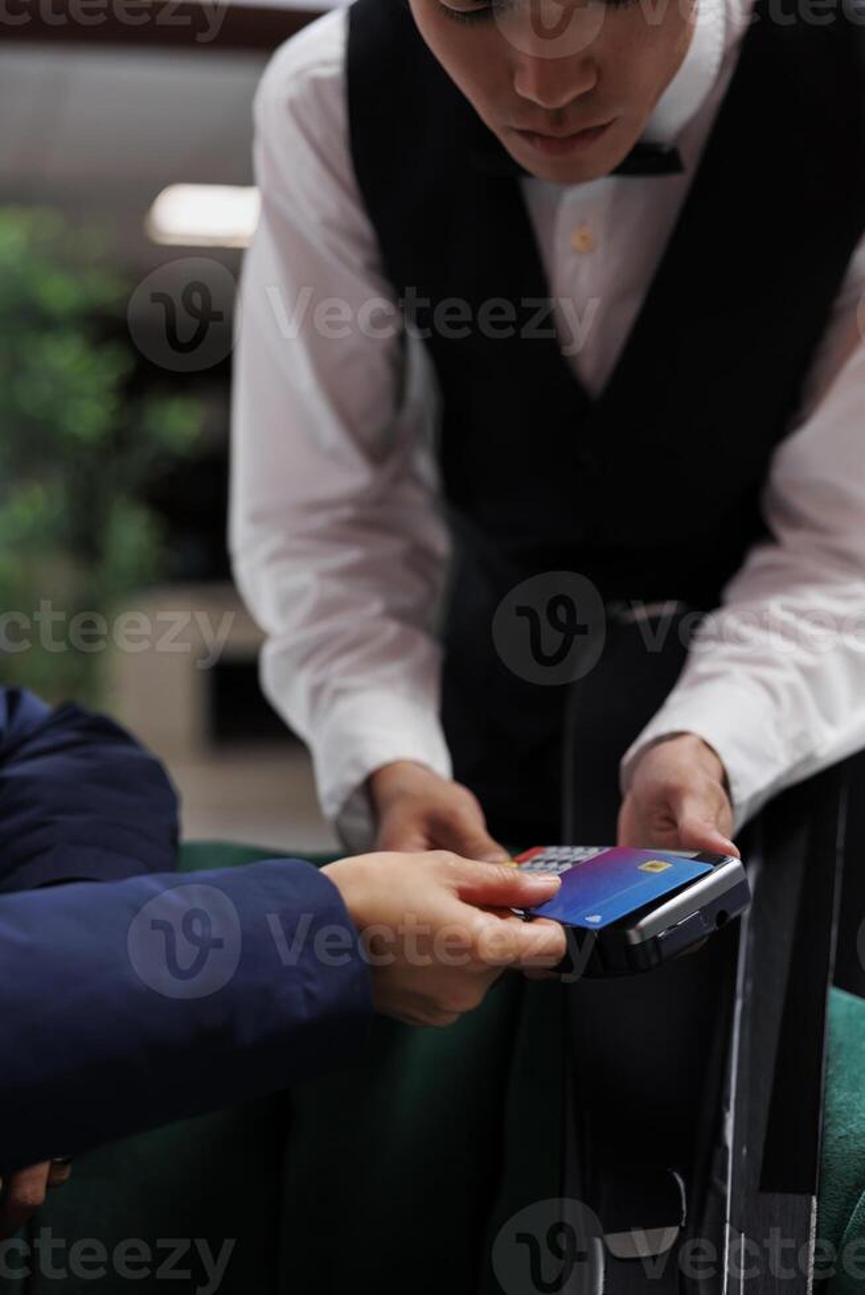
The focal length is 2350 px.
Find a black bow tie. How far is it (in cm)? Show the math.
Position in the image: (628, 165)
Edge pixels: (472, 155), (681, 163)
Size in pixels = √((681 - 472)² + (163 - 155)²) = 209 px
True size ≈ 11.2 cm
Depth = focal length × true size / size in pixels = 2350 × 11.2 / 209 = 125.9 cm
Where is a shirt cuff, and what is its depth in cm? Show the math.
Position in the image: (728, 738)
Edge pixels: (658, 712), (794, 768)
Size in pixels = √((794 - 658)² + (768 - 712)²) = 147 px
True size ≈ 7.6 cm
Depth = focal length × true size / size in pixels = 2350 × 7.6 / 147 = 121.5 cm
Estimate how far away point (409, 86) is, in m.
1.30
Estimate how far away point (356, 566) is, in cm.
142.8
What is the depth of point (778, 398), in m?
1.33
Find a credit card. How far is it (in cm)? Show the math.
Position in the image: (617, 886)
Edge pixels: (528, 912), (710, 864)
Size in pixels = √((710 - 528)² + (912 - 864)²) = 188 px
True size ≈ 8.5 cm
Depth = focal length × true size / size in pixels = 2350 × 8.5 / 188 = 106.2 cm
